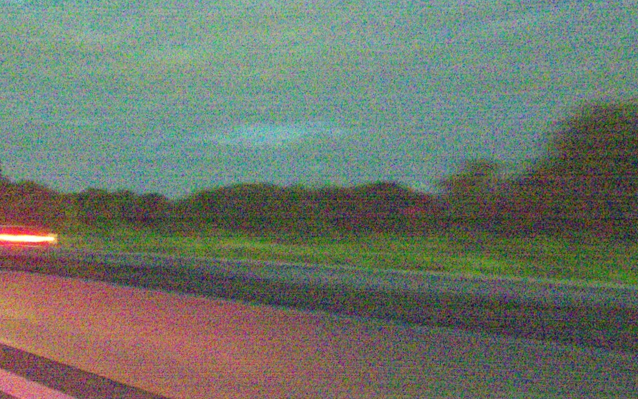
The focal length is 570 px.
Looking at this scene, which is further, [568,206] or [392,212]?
[392,212]

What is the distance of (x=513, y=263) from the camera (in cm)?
2555

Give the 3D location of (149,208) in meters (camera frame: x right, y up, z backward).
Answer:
(-13.77, -0.75, -44.91)

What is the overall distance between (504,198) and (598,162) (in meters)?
4.13

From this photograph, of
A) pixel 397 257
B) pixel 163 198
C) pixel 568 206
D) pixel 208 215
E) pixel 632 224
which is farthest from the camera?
pixel 163 198

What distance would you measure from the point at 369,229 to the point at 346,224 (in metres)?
1.36

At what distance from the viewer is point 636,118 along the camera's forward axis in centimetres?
2526

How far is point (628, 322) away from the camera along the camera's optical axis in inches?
206

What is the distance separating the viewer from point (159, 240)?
4042cm

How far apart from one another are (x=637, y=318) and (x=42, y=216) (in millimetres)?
54733

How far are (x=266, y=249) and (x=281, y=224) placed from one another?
12.4 feet

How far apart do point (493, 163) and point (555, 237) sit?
171 inches

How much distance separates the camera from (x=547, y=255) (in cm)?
2520

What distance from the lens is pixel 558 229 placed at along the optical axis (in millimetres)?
25755

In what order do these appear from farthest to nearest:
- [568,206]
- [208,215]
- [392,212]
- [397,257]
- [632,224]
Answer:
1. [208,215]
2. [392,212]
3. [397,257]
4. [568,206]
5. [632,224]

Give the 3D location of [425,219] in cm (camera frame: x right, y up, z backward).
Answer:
(531, -100, -2972)

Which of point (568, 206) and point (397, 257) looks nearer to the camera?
point (568, 206)

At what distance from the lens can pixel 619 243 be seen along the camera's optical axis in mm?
24468

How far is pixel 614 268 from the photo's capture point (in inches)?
915

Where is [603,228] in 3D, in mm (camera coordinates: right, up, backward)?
(11571, -1183, -24738)

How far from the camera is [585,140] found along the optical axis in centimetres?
2536

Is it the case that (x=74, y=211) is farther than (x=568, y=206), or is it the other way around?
(x=74, y=211)

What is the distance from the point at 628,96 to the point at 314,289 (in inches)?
910
